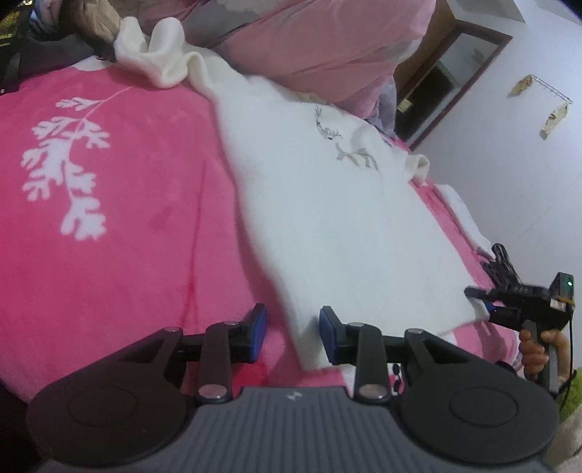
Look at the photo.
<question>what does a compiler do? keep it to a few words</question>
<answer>Translates source code into lower-level code</answer>
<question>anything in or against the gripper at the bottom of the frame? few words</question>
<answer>Looks like the edge of the white cloth</answer>
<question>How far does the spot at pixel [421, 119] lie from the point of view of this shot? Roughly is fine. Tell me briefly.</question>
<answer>Roughly 2823 millimetres from the viewpoint.</answer>
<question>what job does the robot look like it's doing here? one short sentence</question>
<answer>It seems to be spreading out or folding a white cloth on a pink-covered bed.</answer>
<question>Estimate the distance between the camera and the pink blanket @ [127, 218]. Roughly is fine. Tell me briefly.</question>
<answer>Approximately 144 millimetres.</answer>
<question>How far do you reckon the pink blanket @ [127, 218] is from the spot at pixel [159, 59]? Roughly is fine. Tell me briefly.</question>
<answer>About 253 millimetres apart.</answer>
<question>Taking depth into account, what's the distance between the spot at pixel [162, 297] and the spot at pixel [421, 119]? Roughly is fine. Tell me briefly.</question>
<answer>It comes to 3575 millimetres.</answer>
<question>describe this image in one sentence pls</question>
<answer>A tilted wrist-camera view shows a white cloth spread over a pink cover with a pale leafy print, with black gripper fingers in front and another gripper at the right.</answer>
